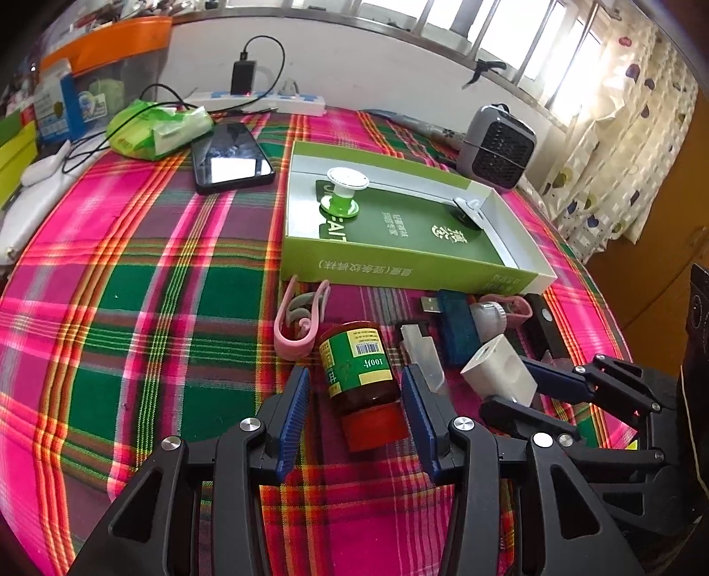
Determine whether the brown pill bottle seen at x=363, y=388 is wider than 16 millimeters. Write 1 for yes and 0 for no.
1
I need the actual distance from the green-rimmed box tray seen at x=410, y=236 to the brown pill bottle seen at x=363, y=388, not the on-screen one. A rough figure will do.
The distance separating the green-rimmed box tray seen at x=410, y=236 and the brown pill bottle seen at x=363, y=388 is roughly 153 millimeters.
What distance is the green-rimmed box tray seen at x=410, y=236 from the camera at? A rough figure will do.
The z-distance from the camera to the green-rimmed box tray seen at x=410, y=236 is 223 millimeters.
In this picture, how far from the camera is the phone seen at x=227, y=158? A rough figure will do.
The distance from the camera to the phone seen at x=227, y=158 is 222 millimeters.
